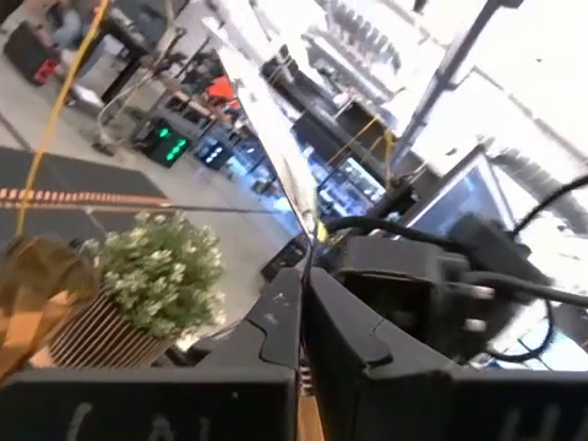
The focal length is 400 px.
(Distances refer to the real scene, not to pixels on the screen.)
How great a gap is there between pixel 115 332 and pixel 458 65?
2.89 metres

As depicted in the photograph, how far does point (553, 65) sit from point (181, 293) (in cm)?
371.9

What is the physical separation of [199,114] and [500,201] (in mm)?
4834

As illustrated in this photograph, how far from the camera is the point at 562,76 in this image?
3.23 metres

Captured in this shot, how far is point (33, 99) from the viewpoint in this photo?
340.4cm

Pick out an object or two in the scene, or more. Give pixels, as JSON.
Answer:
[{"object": "silver stem", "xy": [295, 181]}]

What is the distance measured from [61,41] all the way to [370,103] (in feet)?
11.92

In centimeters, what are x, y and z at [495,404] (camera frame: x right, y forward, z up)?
(1.7, 3.5, -1.6)

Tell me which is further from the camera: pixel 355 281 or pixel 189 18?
pixel 189 18

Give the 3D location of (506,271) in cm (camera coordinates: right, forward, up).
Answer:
(11.9, 23.3, -2.9)

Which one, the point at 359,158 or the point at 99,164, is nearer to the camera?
the point at 99,164

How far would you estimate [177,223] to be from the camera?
483 mm

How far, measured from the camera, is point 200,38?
4.96 meters

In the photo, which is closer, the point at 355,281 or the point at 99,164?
the point at 355,281

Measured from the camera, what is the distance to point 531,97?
363.0 cm

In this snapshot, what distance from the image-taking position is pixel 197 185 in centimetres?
515.0

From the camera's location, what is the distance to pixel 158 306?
424 mm

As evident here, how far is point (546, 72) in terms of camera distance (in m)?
3.32
